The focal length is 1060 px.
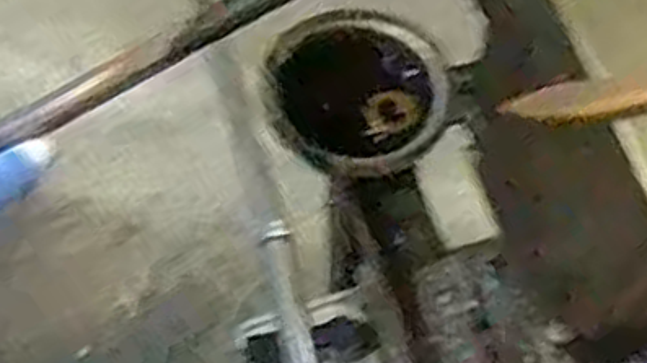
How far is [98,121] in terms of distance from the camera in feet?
5.179

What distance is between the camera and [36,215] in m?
1.560

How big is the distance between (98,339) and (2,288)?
161mm

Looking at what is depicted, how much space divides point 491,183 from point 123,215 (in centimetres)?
93.1

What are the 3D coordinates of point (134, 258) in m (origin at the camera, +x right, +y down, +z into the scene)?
(-0.275, 0.112, 1.544)

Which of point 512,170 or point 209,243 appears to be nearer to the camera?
point 512,170

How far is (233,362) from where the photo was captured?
57.48 inches

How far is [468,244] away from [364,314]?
90 mm

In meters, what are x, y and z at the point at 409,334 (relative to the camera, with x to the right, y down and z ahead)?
(0.061, 0.108, 0.736)

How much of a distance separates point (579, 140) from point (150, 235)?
3.150 feet

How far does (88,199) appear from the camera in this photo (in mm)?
1561

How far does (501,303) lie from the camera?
0.712 metres

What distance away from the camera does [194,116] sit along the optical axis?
156.5cm

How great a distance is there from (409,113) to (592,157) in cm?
14.0

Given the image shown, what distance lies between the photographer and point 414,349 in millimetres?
731

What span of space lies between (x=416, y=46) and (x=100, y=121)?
35.82 inches

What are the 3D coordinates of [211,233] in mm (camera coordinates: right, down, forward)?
(-163, 77, 1544)

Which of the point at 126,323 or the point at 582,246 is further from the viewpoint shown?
the point at 126,323

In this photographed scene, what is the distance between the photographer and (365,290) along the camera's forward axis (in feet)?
2.468

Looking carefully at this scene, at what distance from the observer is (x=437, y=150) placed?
0.730 m
